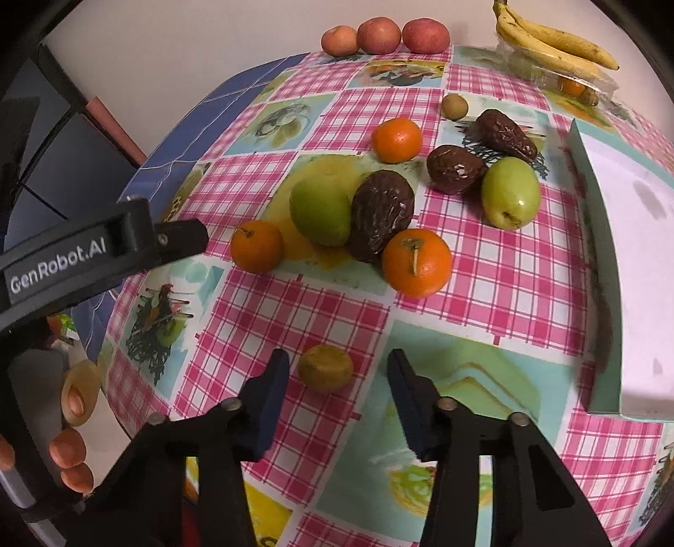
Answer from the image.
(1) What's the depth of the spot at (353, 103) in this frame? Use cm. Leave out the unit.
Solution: 23
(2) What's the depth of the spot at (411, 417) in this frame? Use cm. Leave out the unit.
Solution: 8
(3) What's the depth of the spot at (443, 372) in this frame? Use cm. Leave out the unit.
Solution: 12
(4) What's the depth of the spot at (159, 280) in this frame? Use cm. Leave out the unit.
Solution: 21
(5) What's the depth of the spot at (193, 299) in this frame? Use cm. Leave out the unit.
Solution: 18
